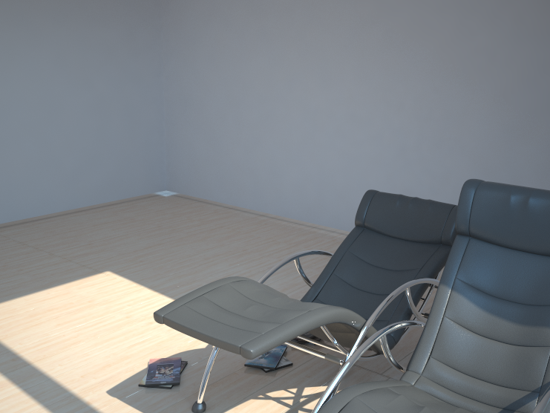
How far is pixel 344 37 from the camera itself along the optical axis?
6375mm

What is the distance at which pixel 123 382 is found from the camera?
3842 mm

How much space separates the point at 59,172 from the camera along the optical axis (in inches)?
288

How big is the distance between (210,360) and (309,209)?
11.9 ft

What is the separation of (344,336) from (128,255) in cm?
309

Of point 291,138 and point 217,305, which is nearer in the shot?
point 217,305

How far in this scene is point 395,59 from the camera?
6.04 m

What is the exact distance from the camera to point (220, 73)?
7.54m

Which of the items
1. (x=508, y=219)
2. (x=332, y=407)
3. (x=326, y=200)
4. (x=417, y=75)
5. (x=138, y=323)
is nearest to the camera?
(x=332, y=407)

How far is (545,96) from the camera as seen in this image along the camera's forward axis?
17.1 ft

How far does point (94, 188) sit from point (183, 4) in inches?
93.5

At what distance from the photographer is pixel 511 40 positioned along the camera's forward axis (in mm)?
5312

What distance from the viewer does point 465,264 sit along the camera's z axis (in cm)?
321

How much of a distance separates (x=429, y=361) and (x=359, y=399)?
60 centimetres

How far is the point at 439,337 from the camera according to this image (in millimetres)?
3097

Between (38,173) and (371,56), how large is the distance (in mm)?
3712

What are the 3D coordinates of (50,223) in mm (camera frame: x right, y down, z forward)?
(-2359, 173, 7121)

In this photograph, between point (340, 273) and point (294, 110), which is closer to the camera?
point (340, 273)

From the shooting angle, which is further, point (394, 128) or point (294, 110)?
point (294, 110)

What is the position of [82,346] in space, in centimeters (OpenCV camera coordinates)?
(-122, 89, 429)

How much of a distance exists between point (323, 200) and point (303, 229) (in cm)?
37

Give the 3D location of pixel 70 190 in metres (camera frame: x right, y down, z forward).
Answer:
(-2.26, -0.18, 7.48)

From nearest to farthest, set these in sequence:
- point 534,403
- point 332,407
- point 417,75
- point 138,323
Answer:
point 332,407
point 534,403
point 138,323
point 417,75
